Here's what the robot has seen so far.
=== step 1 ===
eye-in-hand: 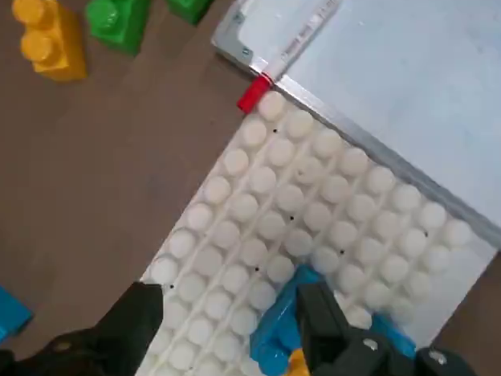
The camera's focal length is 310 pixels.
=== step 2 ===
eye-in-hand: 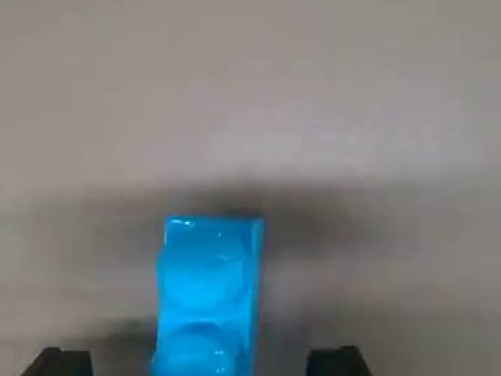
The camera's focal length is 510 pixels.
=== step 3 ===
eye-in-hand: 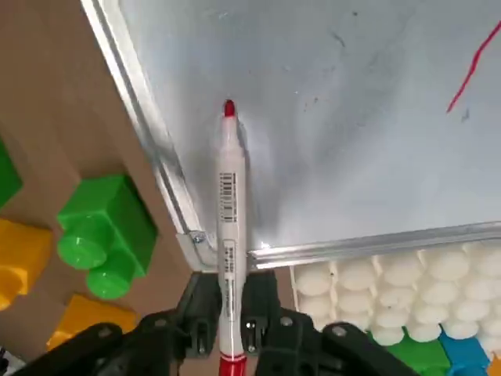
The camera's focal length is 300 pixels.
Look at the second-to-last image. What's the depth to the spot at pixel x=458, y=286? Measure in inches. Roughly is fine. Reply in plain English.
Maybe 8 inches.
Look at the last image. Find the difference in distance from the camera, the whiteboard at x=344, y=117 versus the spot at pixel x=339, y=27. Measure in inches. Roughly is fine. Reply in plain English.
Looks like 1 inch.
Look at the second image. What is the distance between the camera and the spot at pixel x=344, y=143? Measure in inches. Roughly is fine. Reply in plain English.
Looks like 8 inches.
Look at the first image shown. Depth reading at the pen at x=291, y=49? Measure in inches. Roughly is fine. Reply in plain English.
Approximately 12 inches.
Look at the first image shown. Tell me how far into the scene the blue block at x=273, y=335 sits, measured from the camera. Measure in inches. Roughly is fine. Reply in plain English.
Somewhere near 11 inches.
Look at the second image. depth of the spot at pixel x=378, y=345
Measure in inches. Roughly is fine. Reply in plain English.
About 8 inches.
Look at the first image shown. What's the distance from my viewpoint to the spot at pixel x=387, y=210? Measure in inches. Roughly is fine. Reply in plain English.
Estimated at 12 inches.
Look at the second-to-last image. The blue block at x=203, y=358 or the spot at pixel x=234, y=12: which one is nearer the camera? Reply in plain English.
Looks like the blue block at x=203, y=358.
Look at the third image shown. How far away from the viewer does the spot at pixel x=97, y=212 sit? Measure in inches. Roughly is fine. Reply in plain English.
Close to 7 inches.
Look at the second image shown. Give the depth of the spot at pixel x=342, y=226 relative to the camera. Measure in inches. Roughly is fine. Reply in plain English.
8 inches from the camera.
